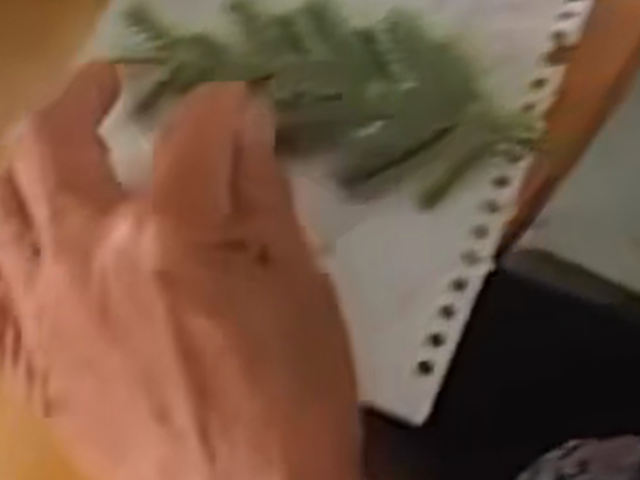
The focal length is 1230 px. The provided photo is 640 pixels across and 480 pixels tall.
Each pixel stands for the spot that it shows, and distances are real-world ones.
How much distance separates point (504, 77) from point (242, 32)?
0.077 meters

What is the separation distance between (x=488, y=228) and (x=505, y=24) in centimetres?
6.5

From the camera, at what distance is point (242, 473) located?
265 mm

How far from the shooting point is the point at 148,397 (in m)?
0.270

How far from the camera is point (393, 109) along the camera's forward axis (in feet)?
1.131

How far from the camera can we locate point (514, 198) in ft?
1.114

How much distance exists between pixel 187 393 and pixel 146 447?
0.018 m

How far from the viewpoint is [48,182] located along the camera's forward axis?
0.287 meters

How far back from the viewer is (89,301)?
27.2cm

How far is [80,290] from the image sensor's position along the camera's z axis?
27.2 cm

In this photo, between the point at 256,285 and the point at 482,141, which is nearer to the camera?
the point at 256,285

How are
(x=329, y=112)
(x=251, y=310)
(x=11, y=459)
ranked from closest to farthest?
(x=251, y=310) → (x=11, y=459) → (x=329, y=112)

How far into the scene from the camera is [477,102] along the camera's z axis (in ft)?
1.126

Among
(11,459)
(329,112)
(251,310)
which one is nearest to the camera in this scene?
(251,310)

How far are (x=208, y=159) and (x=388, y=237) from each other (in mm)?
70

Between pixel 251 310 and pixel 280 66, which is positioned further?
pixel 280 66

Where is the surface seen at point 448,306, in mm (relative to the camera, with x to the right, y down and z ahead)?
(35, 18, 330)

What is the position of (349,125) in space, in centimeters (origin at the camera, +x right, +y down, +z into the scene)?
(0.8, -3.2, 34.5)

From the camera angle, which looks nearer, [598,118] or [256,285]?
[256,285]

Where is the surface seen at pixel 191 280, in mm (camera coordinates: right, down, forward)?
(-27, 8, 264)

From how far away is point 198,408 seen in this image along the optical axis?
26.5 cm

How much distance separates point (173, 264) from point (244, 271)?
0.055ft

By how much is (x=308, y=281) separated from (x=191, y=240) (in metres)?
0.034
